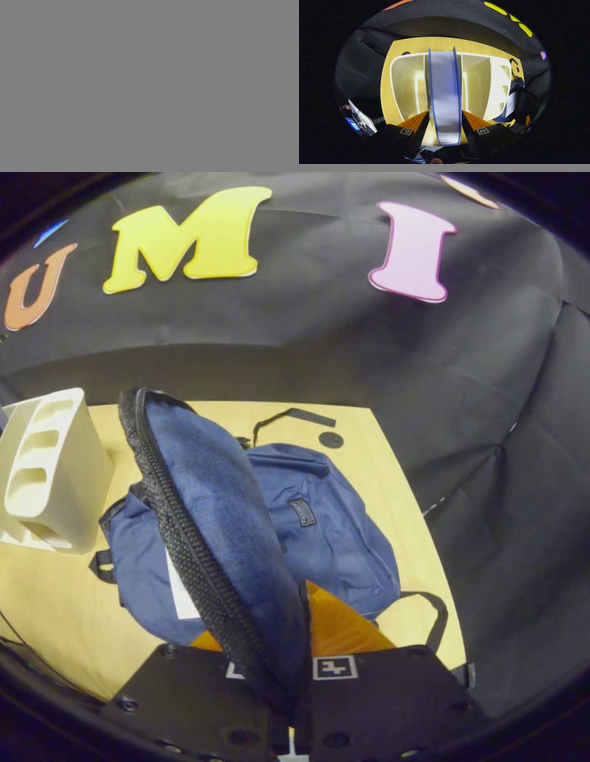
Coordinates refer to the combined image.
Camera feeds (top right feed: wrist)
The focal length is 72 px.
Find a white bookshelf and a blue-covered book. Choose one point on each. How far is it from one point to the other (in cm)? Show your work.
White bookshelf: pixel (478, 91), depth ≈ 22.2 cm
Blue-covered book: pixel (445, 98), depth ≈ 11.5 cm
Gap across the image ≈ 11.4 cm
Depth gap = 22.2 − 11.5 = 10.7 cm
Distance = √(gap across the image² + depth gap²) = √(11.4² + 10.7²) = 15.6 cm
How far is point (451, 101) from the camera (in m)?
0.115
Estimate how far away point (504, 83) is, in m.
0.162
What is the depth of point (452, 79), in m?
0.116
